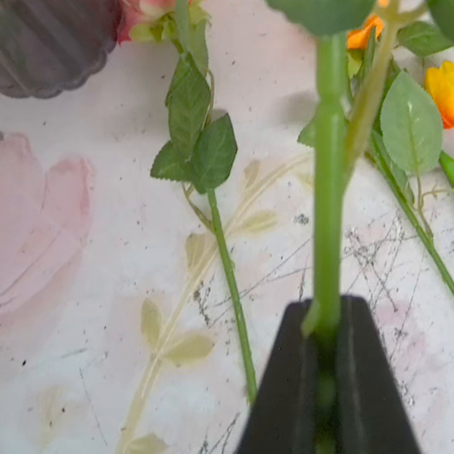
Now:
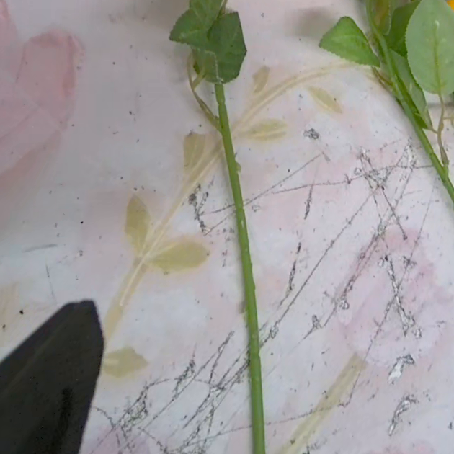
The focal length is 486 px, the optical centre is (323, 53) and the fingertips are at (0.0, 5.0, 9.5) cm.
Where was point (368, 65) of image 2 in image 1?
[350, 147]
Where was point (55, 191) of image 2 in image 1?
[81, 302]
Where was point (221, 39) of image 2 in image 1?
[209, 148]
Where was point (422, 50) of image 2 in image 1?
[398, 130]
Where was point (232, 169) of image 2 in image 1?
[227, 266]
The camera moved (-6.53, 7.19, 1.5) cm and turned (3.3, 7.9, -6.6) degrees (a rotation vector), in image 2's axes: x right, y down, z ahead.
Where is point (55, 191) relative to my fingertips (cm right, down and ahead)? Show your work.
In image 1: (81, 302)
Lens distortion: small, but non-square pixels can throw off triangulation
Depth by eye ≈ 24.9 cm
Right of the camera ≈ -13.7 cm
Down from the camera ≈ 6.6 cm
Offset = (right, down, depth) - fingertips = (-13.7, 6.6, 24.9) - (0.0, 5.0, 9.5) = (-13.7, 1.6, 15.4) cm
Would the fingertips close on that exact spot? no
